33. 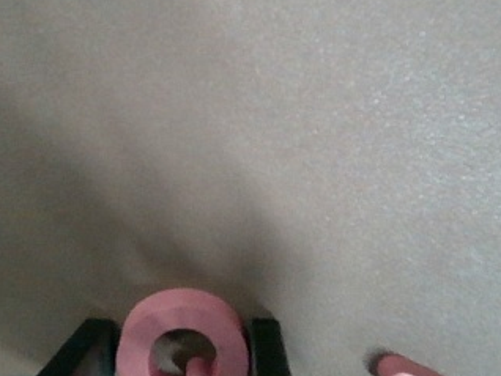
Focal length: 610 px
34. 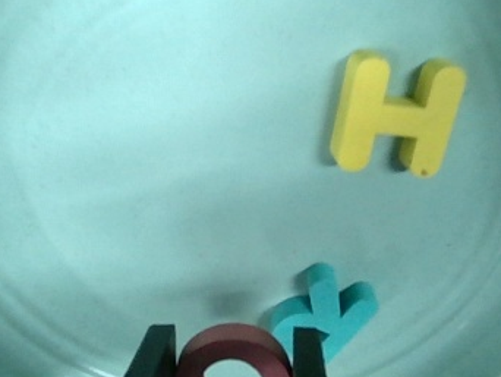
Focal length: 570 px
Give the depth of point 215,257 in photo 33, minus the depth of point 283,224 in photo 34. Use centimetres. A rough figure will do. -2 centimetres
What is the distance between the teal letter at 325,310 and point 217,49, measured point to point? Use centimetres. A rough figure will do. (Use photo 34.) 9 centimetres
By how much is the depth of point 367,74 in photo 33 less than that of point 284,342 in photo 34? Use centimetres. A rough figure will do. 5 centimetres
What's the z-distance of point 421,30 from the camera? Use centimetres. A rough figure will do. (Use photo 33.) 14 centimetres
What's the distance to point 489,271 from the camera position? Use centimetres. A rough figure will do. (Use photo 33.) 16 centimetres
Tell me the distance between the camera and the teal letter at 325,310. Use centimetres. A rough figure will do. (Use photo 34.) 18 centimetres
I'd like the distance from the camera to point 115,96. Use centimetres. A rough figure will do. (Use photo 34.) 15 centimetres
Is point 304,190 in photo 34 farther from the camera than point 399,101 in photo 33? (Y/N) Y
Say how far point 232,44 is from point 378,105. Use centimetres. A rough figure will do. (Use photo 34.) 4 centimetres
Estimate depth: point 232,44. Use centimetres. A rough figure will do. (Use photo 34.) 14 centimetres
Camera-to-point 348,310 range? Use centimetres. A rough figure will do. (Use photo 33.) 16 centimetres
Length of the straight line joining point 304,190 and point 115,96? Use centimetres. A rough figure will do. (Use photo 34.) 6 centimetres
